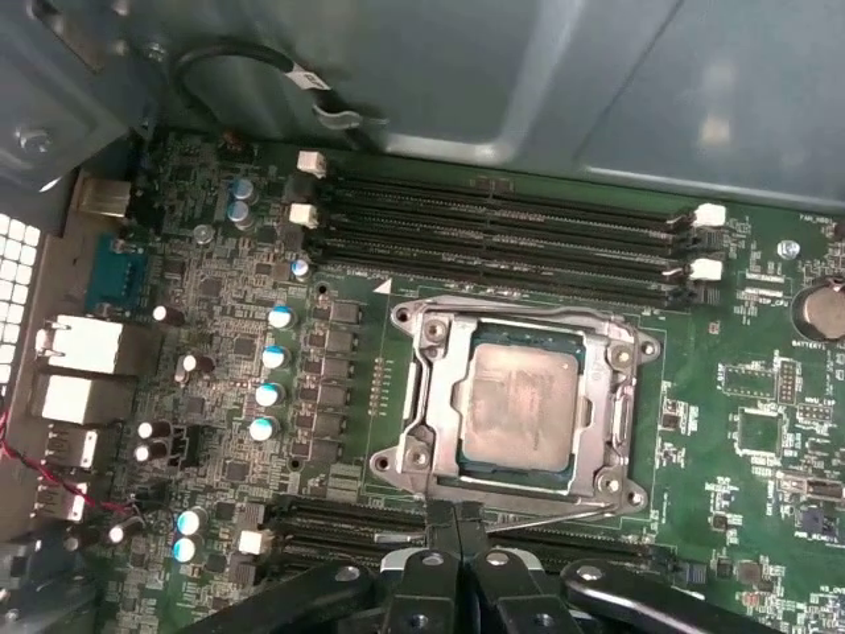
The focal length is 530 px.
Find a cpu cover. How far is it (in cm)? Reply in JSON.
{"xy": [432, 398], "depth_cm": 19.1}
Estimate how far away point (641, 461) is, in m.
0.20
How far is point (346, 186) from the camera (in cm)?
20.1
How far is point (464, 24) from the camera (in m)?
0.14
